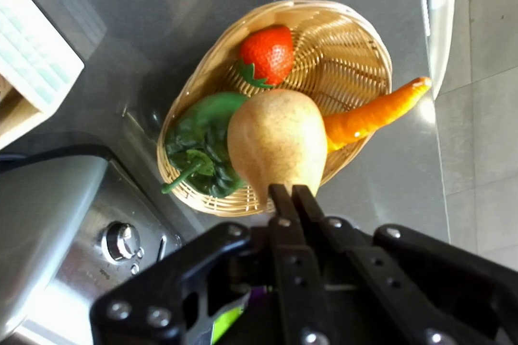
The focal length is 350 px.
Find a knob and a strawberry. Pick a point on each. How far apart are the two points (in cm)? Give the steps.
Knob: pixel (121, 240), depth ≈ 32.7 cm
Strawberry: pixel (270, 53), depth ≈ 26.2 cm
Offset in the image plane ≈ 20.1 cm
Depth offset = 32.7 − 26.2 = 6.5 cm
Total distance = √(offset in the image plane² + depth offset²) = √(20.1² + 6.5²) = 21.1 cm
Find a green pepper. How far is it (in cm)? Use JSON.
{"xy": [205, 139], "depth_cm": 25.7}
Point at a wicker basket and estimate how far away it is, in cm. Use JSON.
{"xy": [337, 63], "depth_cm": 30.6}
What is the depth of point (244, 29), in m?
0.248
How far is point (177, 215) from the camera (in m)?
0.466
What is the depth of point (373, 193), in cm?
44.0
